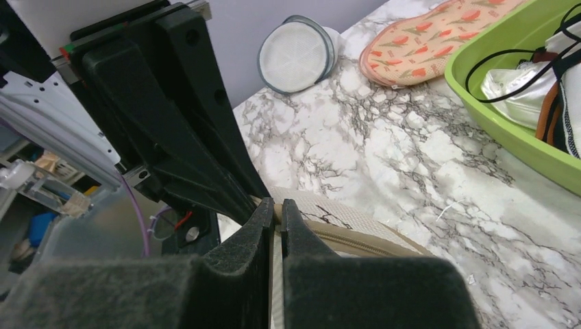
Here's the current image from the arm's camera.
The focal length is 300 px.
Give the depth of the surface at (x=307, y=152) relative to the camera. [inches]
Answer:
20.7 inches
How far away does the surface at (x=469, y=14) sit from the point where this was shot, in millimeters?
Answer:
500 millimeters
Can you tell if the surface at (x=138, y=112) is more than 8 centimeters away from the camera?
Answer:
yes
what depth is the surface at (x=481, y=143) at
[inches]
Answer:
14.7 inches
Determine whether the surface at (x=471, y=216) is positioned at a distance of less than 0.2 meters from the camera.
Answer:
no
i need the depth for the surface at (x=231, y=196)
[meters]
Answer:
0.161 meters
